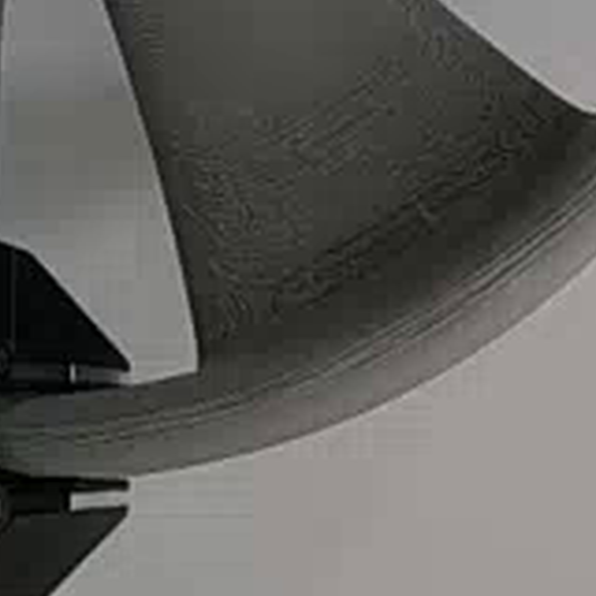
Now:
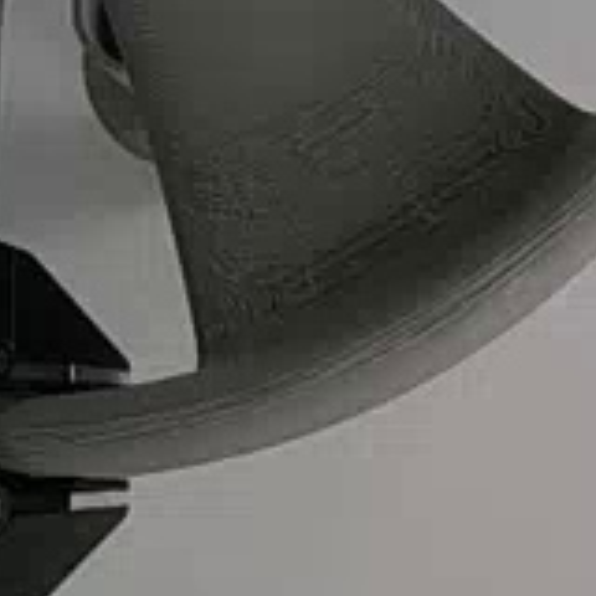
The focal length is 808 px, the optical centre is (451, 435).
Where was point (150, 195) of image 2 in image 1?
hidden
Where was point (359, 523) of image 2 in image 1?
[422, 483]
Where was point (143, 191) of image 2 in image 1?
hidden
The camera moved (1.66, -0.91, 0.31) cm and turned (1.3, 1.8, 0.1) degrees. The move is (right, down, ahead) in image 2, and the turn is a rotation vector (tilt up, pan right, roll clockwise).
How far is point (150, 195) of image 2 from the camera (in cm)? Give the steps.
Match in image 1: hidden, so can't triangulate
Depth ≈ 34.9 cm
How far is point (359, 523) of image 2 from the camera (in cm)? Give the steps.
Match in image 1: (422, 483)
Lens distortion: small
With the camera's turn undone = (422, 483) rotated by (-1.3, -1.8, -0.1) degrees = (397, 502)
Parallax in x = 397 − 359 = 38 px
Pixels from centre = 397 − 451 = -54 px
Depth = (focal length × move right − pixels from centre × move ahead) ÷ parallax = (808 × 1.66 − (-54) × 0.31) ÷ 38 = (1341.28 − (-16.74)) ÷ 38 = 1358.02 ÷ 38 = 35.7 cm
